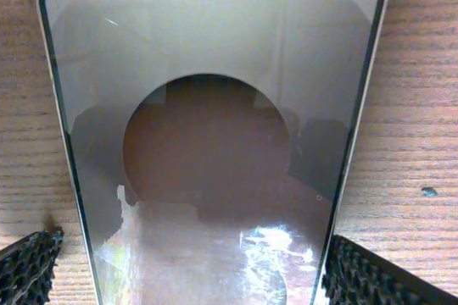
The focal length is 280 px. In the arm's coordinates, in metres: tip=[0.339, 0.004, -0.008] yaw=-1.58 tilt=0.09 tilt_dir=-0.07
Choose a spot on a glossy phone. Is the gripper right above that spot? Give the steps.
Glossy phone: at (210, 127)
Spot straight below the gripper: (192, 250)
Error right in the picture ≈ 0.005 m
Error up in the picture ≈ 0.044 m
Picture right, in the arm's axes = (cos(yaw), sin(yaw)) = (cos(-1.58), sin(-1.58)) = (-0.009, -1.000)
Picture up, in the arm's axes = (-sin(yaw), cos(yaw)) = (1.000, -0.009)
Move = error right * picture right + error up * picture up = 0.005 * (-0.009, -1.000) + 0.044 * (1.000, -0.009) = (0.044, -0.005) m
Target = tip + move = (0.339, 0.004) + (0.044, -0.005) = (0.383, -0.001) m
Length of the move = sqrt(0.044^2 + (-0.005)^2) = 0.044 m
Lined up (within 0.02 m)? 0.044 >= 0.02, so no
